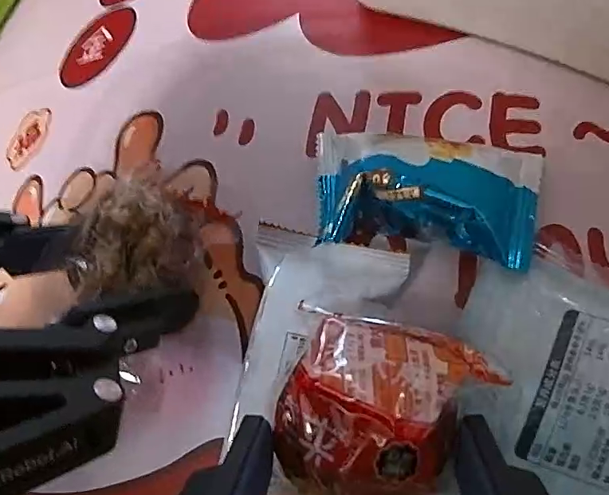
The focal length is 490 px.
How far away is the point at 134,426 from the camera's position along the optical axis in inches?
6.75

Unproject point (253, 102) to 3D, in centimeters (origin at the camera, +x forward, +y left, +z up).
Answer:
(20.6, 2.3, 6.3)

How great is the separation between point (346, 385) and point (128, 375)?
0.362 ft

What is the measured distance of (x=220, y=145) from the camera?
20.3 cm

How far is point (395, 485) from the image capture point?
97mm

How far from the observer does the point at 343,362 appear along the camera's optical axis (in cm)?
10.9

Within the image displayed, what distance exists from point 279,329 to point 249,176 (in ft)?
0.237

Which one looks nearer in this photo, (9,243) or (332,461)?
(332,461)

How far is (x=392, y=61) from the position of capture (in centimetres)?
19.4

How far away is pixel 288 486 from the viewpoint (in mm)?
111

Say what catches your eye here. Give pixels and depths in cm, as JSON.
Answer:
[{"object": "red snack packet", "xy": [370, 414], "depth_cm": 10.0}]

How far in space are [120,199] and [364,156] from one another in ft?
0.282

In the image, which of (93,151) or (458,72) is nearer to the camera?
(458,72)

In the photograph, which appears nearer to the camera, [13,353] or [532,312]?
[13,353]

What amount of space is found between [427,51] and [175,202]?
120mm

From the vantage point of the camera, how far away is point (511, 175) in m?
0.149

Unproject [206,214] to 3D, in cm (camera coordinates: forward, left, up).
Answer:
(19.3, 3.9, 1.3)

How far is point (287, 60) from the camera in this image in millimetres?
210
